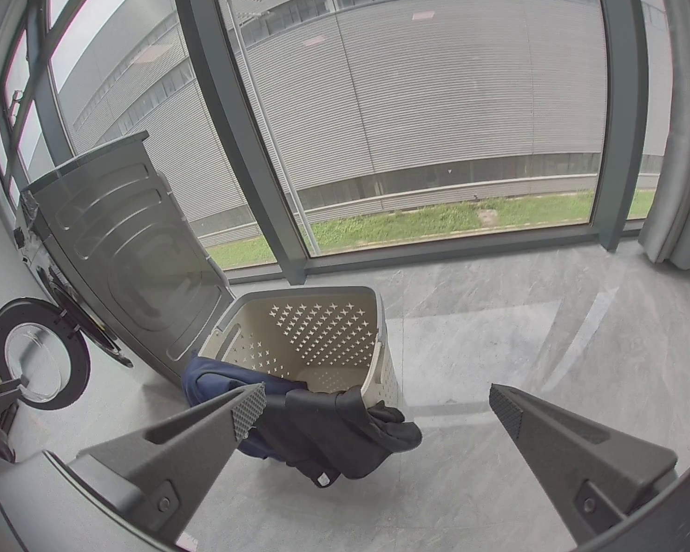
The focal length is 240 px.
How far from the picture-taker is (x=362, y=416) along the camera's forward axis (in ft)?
0.98

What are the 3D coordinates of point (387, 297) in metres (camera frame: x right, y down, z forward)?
(0.169, 0.085, 0.948)

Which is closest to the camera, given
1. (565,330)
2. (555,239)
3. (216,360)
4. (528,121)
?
(216,360)

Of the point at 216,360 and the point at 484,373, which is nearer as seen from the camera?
the point at 216,360

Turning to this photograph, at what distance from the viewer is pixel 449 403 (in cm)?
56.3

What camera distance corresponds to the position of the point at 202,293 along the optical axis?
0.75 m

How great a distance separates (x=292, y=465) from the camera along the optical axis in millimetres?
427

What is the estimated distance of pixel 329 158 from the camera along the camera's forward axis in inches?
35.49

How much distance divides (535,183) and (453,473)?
107.5 centimetres

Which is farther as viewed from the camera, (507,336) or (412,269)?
(412,269)

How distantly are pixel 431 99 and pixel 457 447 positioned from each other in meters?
1.06

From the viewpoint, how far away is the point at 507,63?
531 millimetres

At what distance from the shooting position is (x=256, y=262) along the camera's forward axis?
1328 millimetres

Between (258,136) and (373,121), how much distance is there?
0.47 meters

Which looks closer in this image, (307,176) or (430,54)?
(430,54)

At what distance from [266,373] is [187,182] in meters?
1.04

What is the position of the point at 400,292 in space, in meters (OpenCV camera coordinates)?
(0.221, 0.067, 0.950)

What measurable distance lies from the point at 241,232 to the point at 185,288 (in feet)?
1.90

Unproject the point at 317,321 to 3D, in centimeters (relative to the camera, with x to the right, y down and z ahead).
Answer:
(-6.9, 11.4, 60.3)

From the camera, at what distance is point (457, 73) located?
1.979ft

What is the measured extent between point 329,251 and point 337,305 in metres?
0.69

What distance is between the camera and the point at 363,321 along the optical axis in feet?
1.83

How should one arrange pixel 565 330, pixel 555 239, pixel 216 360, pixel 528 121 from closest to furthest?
pixel 216 360
pixel 565 330
pixel 528 121
pixel 555 239
